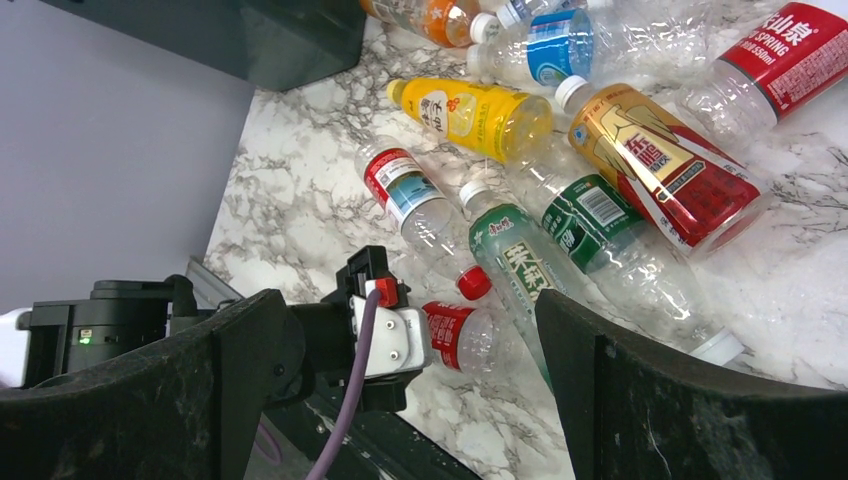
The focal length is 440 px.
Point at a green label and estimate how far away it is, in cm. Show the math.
Location: (590, 214)
Endpoints: (559, 244), (616, 193)
Apparent span = √((616 - 559)² + (244 - 193)²) = 76 px
Actual span ≈ 5.9 cm
Depth = focal length · actual span / apparent span = 440 · 5.9 / 76 = 34.2 cm
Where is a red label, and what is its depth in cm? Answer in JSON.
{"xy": [790, 55], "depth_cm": 27.2}
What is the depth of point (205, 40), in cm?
56.0
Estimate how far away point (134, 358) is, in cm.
8.8
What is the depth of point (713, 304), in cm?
32.9
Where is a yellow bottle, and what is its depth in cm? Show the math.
Location: (493, 119)
Endpoints: (461, 145), (475, 84)
Apparent span = √((475 - 461)² + (145 - 84)²) = 63 px
Actual span ≈ 5.9 cm
Depth = focal length · actual span / apparent span = 440 · 5.9 / 63 = 41.2 cm
